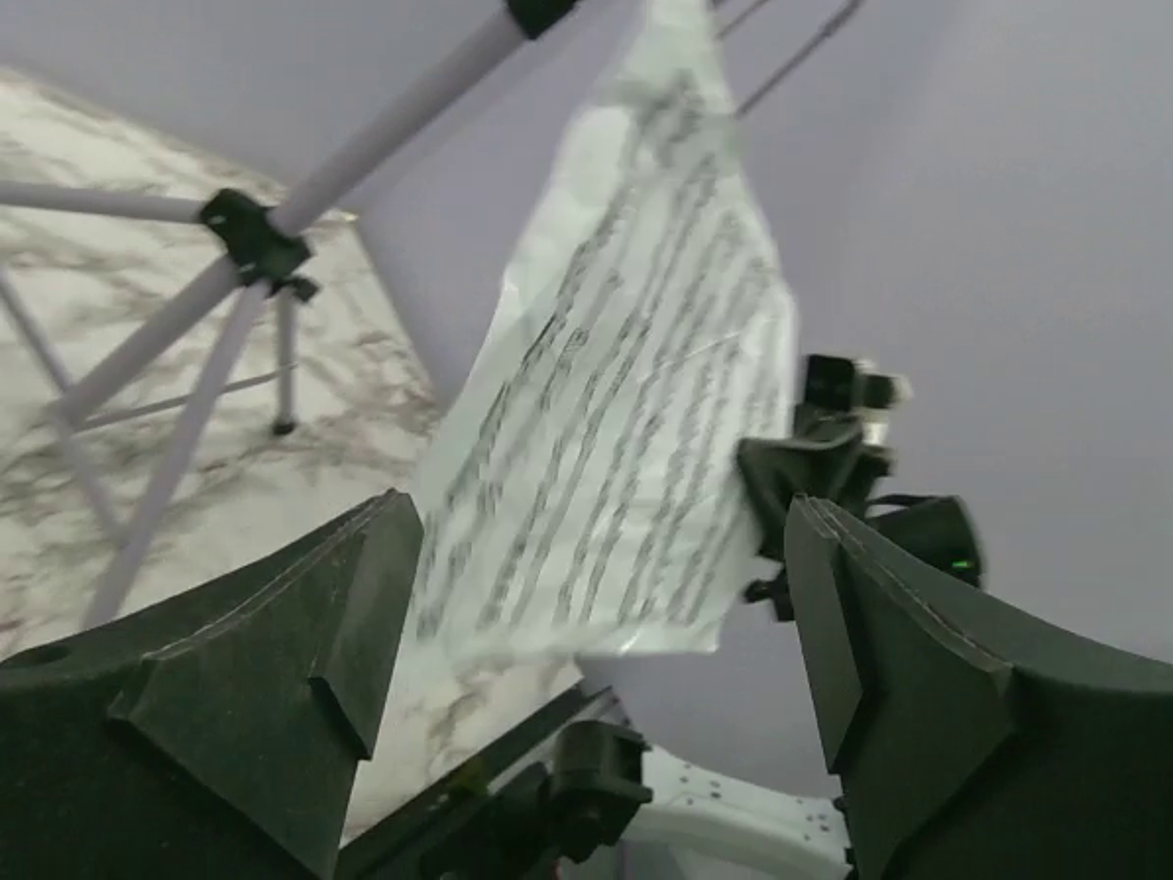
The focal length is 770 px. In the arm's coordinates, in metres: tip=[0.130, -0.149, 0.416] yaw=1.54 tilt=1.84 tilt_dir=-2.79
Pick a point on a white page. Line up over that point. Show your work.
White page: pixel (578, 492)
Spot straight below the gripper: left of the image
Gap right in the image ≈ 0.053 m
Gap up in the image ≈ 0.156 m
Image right, in the arm's axes = (cos(yaw), sin(yaw)) = (cos(1.54), sin(1.54)) = (0.031, 1.000)
Image up, in the arm's axes = (-sin(yaw), cos(yaw)) = (-1.000, 0.031)
Move = gap right · image right + gap up · image up = 0.053 · (0.031, 1.000) + 0.156 · (-1.000, 0.031) = (-0.154, 0.058) m
New position = tip + move = (0.130, -0.149) + (-0.154, 0.058) = (-0.024, -0.091) m
Length of the move = √((-0.154)² + 0.058²) = 0.165 m
Lined up before the move (within 0.02 m)? 0.165 ≥ 0.02, so no
